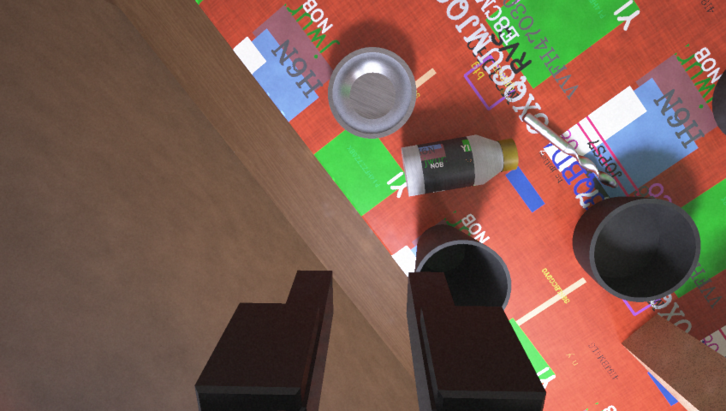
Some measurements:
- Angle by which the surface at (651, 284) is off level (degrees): 85 degrees
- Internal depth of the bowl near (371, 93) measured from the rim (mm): 19 millimetres
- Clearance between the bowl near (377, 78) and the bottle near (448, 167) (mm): 16 millimetres
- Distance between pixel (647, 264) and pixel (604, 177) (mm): 104 millimetres
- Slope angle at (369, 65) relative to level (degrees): 39 degrees
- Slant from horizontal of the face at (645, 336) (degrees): 90 degrees
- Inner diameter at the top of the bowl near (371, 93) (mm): 74 millimetres
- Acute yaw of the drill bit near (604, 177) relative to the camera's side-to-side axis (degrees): 37 degrees
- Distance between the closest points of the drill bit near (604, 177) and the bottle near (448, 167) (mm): 26 millimetres
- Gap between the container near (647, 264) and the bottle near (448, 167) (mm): 87 millimetres
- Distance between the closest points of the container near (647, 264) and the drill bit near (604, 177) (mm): 9 millimetres
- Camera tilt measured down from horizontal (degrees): 80 degrees
